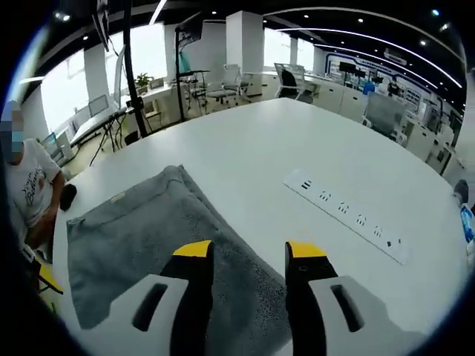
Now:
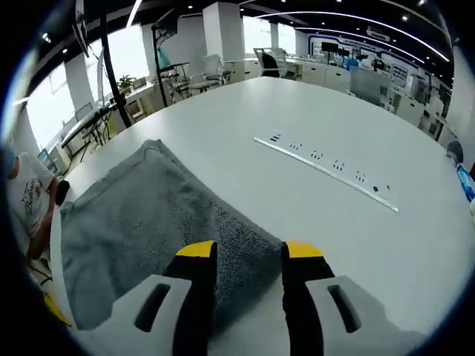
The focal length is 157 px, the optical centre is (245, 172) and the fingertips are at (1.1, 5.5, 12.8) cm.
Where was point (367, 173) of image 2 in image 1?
[384, 228]
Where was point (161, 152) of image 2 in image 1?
[185, 185]
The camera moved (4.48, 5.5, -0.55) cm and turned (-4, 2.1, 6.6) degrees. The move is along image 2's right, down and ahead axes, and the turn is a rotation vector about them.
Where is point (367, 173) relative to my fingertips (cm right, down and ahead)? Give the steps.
Same point in image 1: (384, 228)
Lens distortion: too large to triangulate
Depth ≈ 20.4 cm
Right of the camera ≈ 20.4 cm
Down from the camera ≈ 0.2 cm
Offset = (right, down, depth) − fingertips = (20.4, 0.2, 20.4) − (1.1, 5.5, 12.8) = (19.3, -5.3, 7.6) cm
Is that point where the fingertips would close? no
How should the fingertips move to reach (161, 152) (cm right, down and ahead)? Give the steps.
Same point in image 1: (185, 185)
Lens distortion: too large to triangulate
Depth ≈ 28.5 cm
Right of the camera ≈ -17.2 cm
Down from the camera ≈ -4.1 cm
Offset = (right, down, depth) − fingertips = (-17.2, -4.1, 28.5) − (1.1, 5.5, 12.8) = (-18.3, -9.6, 15.7) cm
Is that point where the fingertips would close? no
